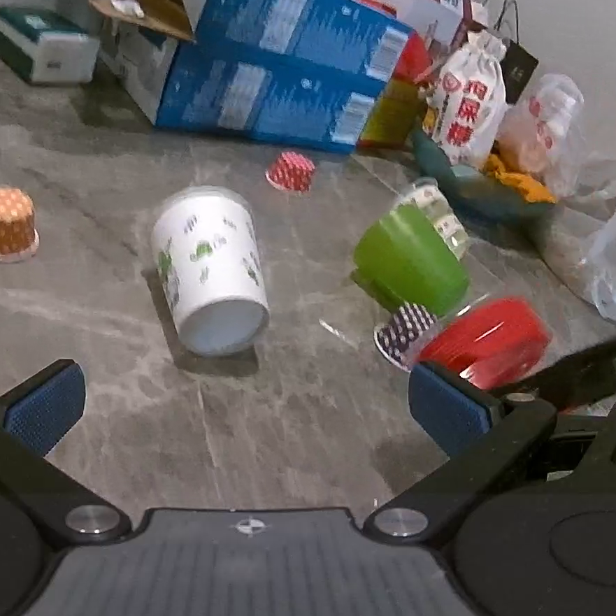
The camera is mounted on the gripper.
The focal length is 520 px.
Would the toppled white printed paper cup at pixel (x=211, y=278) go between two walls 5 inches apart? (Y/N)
Y
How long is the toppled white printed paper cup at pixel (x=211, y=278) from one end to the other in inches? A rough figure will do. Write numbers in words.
Four inches
